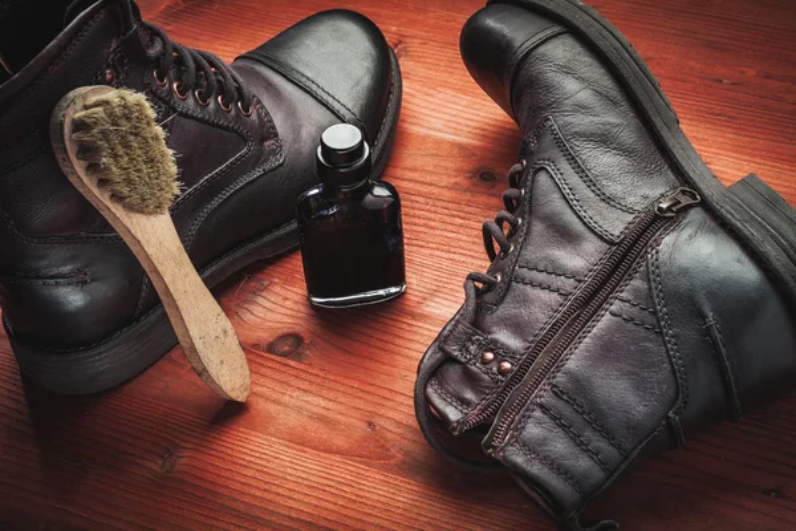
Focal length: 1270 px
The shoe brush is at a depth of 61.8 cm.
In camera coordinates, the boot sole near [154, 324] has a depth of 68.6 cm.
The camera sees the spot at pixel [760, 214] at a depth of 62.7 cm.
